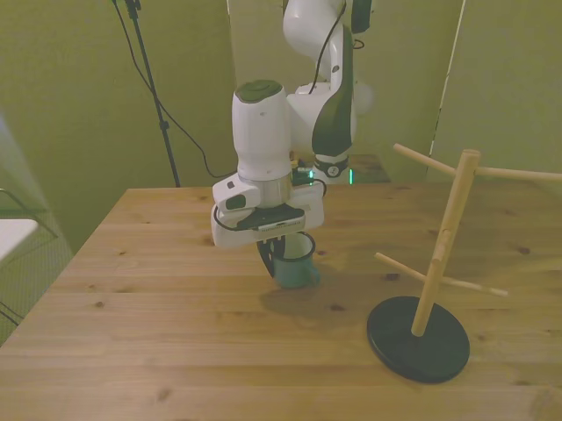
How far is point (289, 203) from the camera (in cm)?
58.0
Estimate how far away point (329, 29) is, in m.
0.601
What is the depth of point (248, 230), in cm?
57.9
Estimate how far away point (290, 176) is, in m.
0.545
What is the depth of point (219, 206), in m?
0.526
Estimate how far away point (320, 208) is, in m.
0.604
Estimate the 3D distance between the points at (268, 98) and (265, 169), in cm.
10.1
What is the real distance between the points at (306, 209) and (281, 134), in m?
0.157
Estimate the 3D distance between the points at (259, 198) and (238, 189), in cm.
3.6
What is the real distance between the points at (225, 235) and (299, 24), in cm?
40.3
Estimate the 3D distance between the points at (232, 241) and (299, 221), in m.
0.122
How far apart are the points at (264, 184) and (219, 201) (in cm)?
7.3
